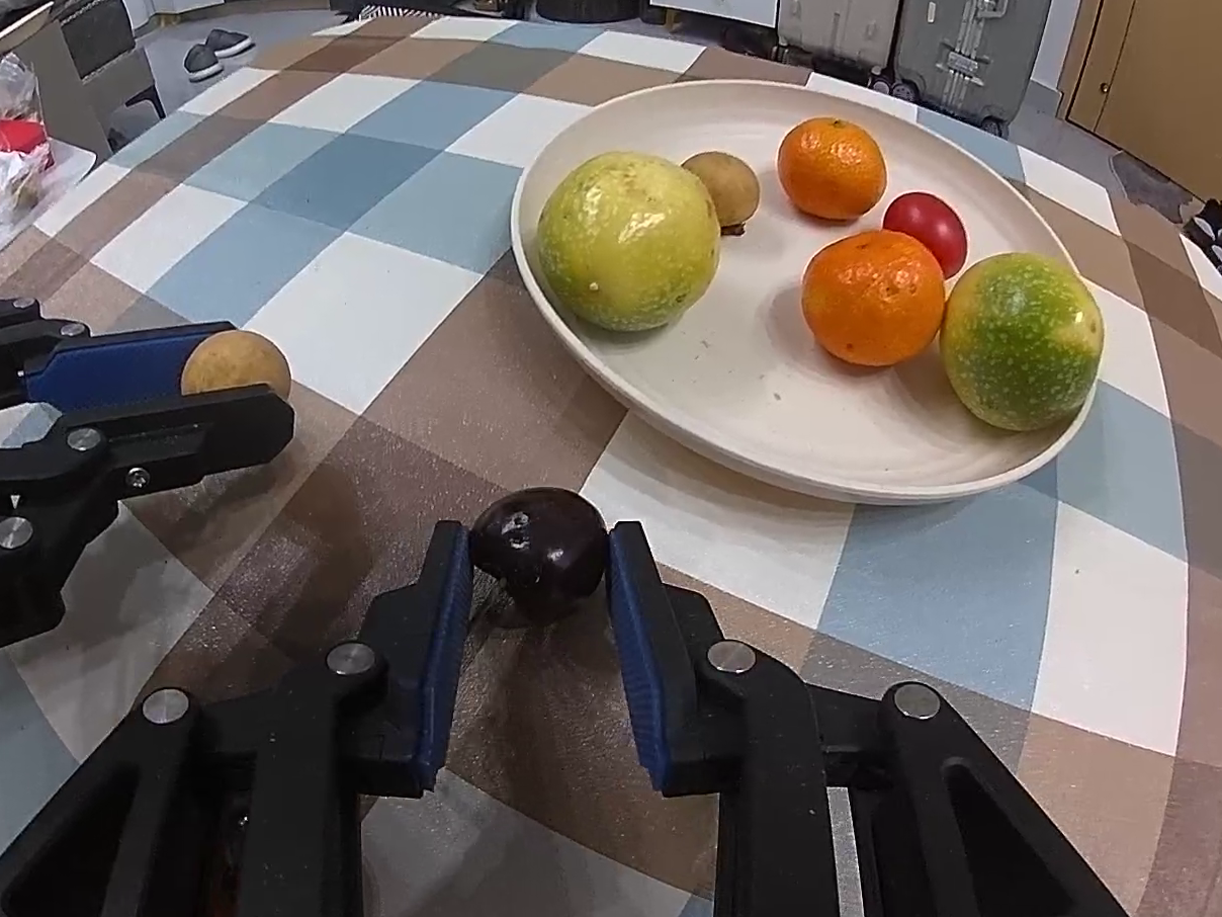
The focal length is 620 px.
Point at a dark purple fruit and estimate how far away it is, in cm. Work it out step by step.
Location: (543, 542)
Edges: (498, 502), (591, 593)
Size in the image = sqrt((591 - 498)^2 + (593 - 502)^2) = 130 px
Physical size ≈ 2.5 cm
Distance from the camera = focal length * physical size / size in the image = 620 * 2.5 / 130 = 11.9 cm
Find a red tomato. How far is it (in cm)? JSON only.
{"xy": [925, 218], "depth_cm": 16.9}
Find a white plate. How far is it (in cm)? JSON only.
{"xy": [739, 382], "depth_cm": 16.4}
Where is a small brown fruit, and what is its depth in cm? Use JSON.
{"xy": [234, 359], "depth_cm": 13.1}
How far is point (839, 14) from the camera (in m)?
1.155
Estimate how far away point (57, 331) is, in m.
0.124
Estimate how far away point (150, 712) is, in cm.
6.3
